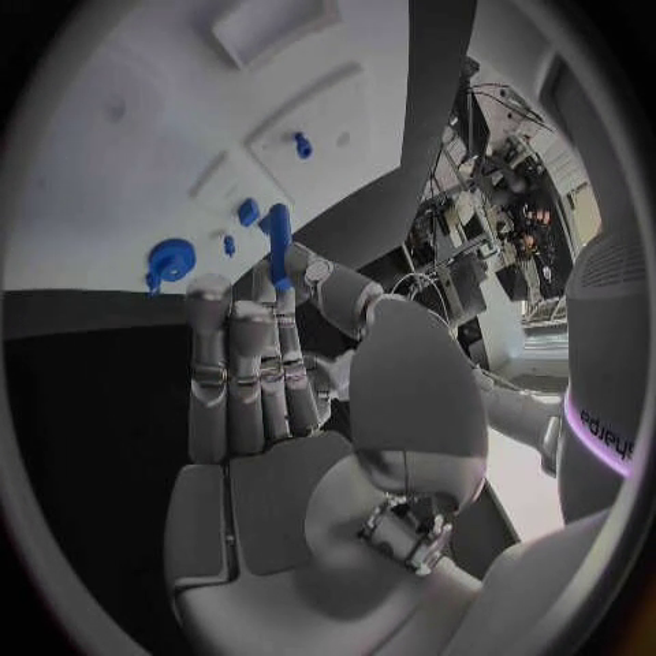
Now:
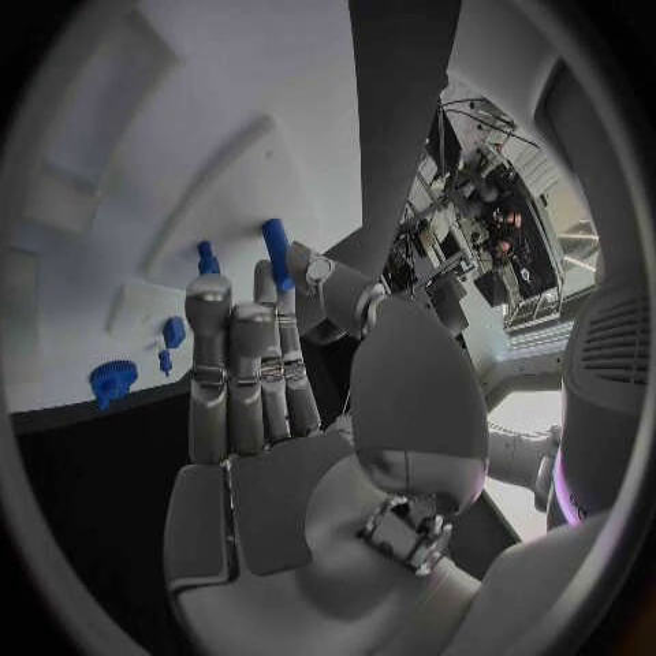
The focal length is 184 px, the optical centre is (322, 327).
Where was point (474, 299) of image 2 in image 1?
[494, 288]
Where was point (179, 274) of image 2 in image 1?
[272, 156]
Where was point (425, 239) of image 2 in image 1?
[449, 218]
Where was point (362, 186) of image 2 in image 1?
[404, 132]
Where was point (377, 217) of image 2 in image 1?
[412, 164]
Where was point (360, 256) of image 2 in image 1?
[394, 201]
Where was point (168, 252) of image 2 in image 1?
[274, 132]
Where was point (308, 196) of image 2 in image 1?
[369, 126]
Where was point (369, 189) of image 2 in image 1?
[409, 135]
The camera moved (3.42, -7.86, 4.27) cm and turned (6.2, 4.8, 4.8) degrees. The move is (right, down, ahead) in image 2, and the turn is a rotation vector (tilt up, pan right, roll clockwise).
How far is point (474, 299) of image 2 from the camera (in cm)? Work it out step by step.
Same point in image 1: (494, 288)
Lens distortion: too large to triangulate
Depth: about 300.1 cm
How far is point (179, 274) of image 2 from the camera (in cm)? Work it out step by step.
Same point in image 1: (272, 156)
Lens distortion: too large to triangulate
Depth: about 10.9 cm
